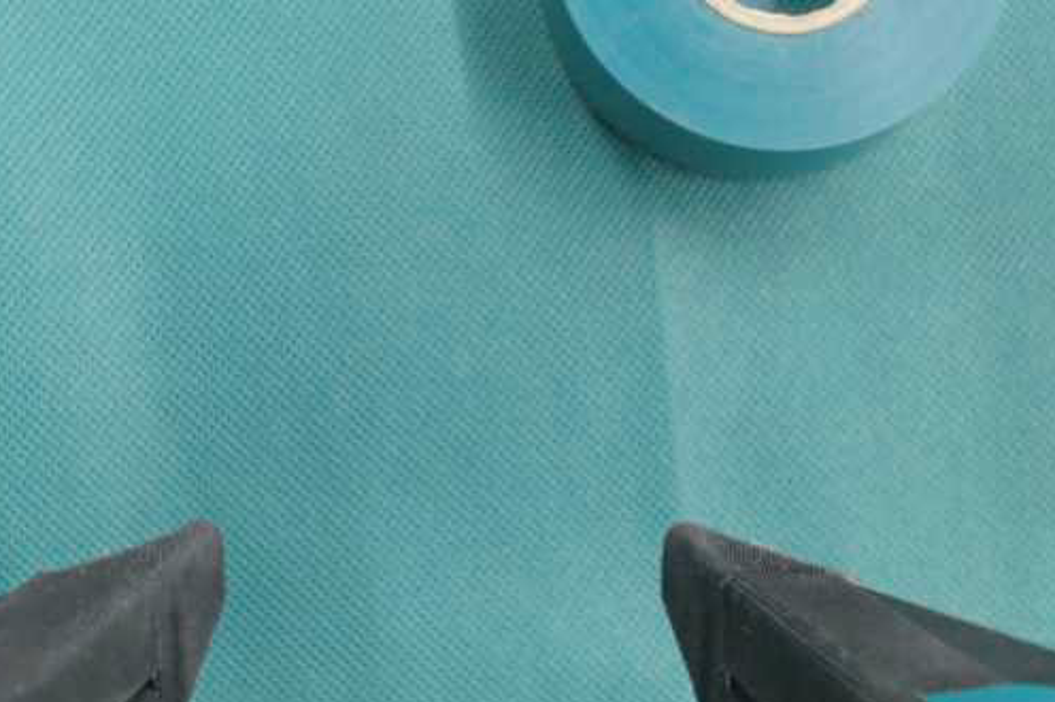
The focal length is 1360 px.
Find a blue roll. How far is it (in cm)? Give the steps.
Position in the image: (730, 86)
Endpoints: (577, 88), (947, 88)
Size in the image = 947 - 577 = 370 px
Actual size ~ 5.5 cm
Distance = focal length * actual size / size in the image = 1360 * 5.5 / 370 = 20.2 cm
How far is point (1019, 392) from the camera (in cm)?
21.8
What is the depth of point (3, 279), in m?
0.22
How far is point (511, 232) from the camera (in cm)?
21.9
